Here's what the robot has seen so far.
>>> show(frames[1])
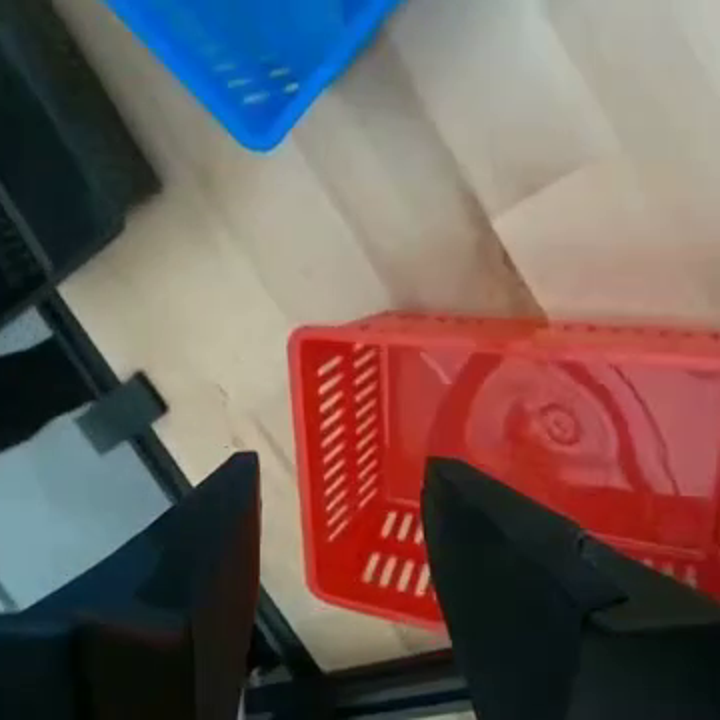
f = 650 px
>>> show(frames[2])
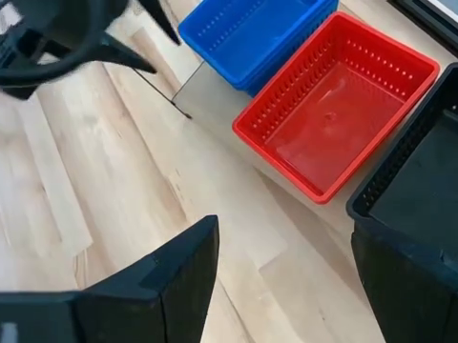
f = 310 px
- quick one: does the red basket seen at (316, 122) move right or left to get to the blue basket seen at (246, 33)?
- Left
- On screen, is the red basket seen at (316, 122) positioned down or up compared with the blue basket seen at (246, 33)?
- Down
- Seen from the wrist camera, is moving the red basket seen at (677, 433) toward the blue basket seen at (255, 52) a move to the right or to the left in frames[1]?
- Left
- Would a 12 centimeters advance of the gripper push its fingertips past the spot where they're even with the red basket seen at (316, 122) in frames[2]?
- No
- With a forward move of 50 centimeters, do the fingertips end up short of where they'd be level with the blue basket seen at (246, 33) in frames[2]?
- No
